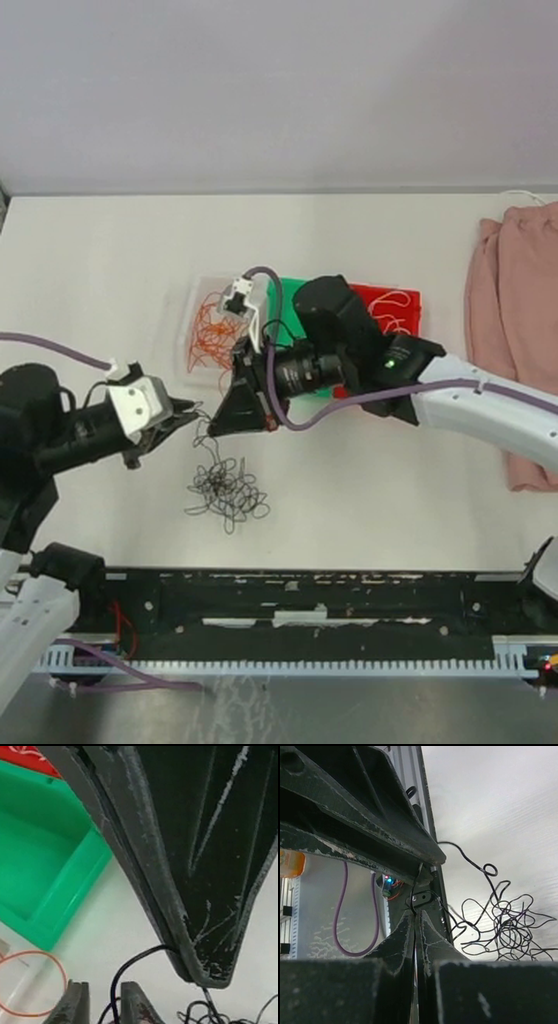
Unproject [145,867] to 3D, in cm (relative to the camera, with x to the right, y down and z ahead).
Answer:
(0.2, -0.4, 13.7)

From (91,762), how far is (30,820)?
357mm

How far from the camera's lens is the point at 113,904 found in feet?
1.403

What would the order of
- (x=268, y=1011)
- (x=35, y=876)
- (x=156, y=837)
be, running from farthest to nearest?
(x=35, y=876) → (x=268, y=1011) → (x=156, y=837)

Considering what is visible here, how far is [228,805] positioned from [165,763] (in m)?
0.023

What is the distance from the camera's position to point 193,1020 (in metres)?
0.365

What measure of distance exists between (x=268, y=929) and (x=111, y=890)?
0.442ft

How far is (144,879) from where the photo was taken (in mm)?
143

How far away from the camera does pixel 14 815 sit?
488 millimetres

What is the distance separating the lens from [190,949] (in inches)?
5.59

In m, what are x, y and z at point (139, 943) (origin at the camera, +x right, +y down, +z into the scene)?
(0.000, 0.048, 0.405)

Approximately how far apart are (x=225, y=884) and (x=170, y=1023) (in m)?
0.054

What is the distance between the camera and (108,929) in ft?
1.367

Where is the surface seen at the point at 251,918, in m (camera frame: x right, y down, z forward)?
(0.088, 0.027, 0.397)

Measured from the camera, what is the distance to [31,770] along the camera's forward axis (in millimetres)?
416

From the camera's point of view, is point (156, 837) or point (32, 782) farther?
point (32, 782)

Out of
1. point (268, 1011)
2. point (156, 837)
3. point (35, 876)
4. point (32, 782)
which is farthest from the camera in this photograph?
point (35, 876)

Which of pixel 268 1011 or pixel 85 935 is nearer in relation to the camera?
pixel 268 1011

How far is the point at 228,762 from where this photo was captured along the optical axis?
0.141 metres

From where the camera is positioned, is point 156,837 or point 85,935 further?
point 85,935

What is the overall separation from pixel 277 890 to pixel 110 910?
13.7 centimetres

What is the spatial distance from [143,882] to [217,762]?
0.039 m

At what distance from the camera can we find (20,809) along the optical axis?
1.547 ft
